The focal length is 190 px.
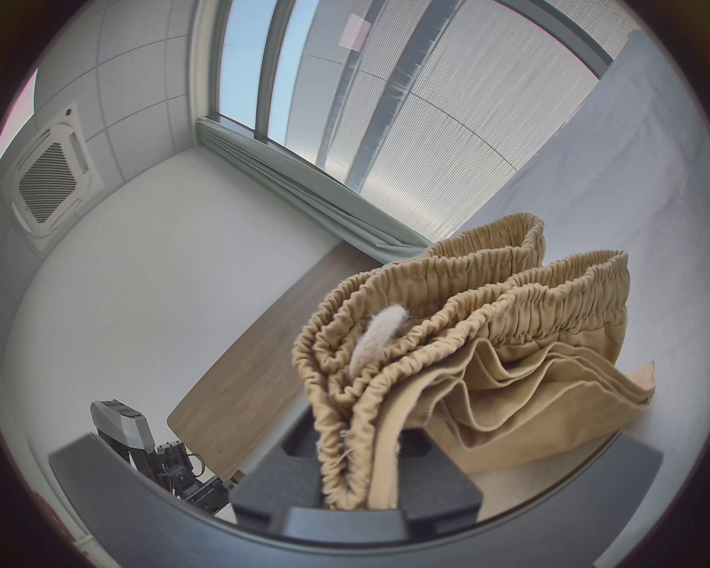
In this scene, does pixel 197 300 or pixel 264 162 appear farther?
pixel 264 162

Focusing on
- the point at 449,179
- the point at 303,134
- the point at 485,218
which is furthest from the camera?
the point at 303,134

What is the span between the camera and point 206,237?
1041 mm

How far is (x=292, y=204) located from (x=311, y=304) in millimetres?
810

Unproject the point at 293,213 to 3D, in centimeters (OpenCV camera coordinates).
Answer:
(-45.4, -53.0, 133.8)

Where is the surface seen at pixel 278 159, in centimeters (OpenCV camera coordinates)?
(-51.8, -84.6, 110.9)

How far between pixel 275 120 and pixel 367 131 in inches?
33.57

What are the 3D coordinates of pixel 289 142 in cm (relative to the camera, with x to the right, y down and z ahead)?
(-48.9, -106.2, 119.4)

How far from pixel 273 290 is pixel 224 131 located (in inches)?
59.24

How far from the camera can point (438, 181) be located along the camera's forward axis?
32.91 inches

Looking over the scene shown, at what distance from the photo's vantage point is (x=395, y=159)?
889mm

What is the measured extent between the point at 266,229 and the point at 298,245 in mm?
257

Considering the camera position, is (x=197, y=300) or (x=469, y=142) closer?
(x=469, y=142)

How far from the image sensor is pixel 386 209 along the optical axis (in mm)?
1094

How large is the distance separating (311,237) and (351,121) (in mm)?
768

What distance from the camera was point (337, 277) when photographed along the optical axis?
1.139 metres

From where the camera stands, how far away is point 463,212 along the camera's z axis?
858mm

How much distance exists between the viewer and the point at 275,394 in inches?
29.66

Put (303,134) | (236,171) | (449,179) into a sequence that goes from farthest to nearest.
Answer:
(236,171)
(303,134)
(449,179)

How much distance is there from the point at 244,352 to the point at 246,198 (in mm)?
1132

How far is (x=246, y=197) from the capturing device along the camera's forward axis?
50.61 inches

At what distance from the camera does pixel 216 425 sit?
0.601 meters

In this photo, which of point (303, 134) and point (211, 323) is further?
point (303, 134)
